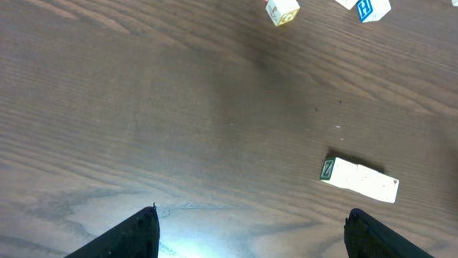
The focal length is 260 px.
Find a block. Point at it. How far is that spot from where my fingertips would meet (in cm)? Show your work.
Where the fingertips would meet: pixel (250, 222), depth ~ 9.5 cm
Block: pixel (373, 5), depth ~ 35.3 cm
Forward = object depth - fingertip depth = 35.3 - 9.5 = 25.8 cm
Right of the fingertips ~ 16.7 cm
Down from the fingertips ~ -20.8 cm
Straight-line distance = sqrt(forward**2 + right**2 + down**2) = sqrt(25.8**2 + 16.7**2 + (-20.8)**2) = 37.1 cm
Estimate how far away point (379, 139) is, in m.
0.36
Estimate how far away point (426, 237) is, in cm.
34.9
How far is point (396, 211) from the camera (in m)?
0.35
